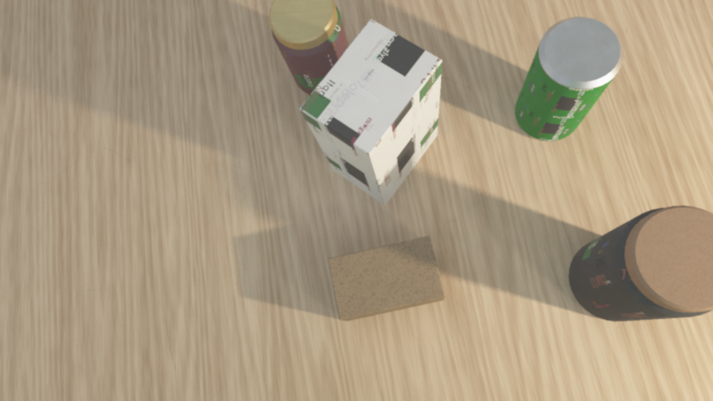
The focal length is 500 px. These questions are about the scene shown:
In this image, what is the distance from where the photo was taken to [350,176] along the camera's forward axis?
499mm

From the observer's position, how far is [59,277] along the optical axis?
54.5 cm

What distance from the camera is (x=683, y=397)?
43.9 cm

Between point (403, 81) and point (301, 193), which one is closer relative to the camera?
point (403, 81)

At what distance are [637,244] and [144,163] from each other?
49.3 cm

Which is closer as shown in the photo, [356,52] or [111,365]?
[356,52]

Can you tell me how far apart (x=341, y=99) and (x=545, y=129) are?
21.8 centimetres

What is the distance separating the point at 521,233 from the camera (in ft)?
1.62

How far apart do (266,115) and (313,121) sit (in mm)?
185

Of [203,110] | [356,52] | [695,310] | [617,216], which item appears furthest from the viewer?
[203,110]

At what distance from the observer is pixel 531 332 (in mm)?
468

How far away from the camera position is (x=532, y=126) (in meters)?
0.49

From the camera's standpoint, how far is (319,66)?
49.2 centimetres

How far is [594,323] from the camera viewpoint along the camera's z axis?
46.3 cm

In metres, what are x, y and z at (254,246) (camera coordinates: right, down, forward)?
(-0.107, 0.048, 0.525)

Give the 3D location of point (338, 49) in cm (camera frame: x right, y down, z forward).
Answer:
(-1.8, -14.8, 49.0)

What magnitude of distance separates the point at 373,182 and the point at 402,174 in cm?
5.8

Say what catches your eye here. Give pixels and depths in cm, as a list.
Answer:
- box [376,110]: 37.9 cm
- can [567,76]: 40.0 cm
- jar [648,267]: 33.1 cm
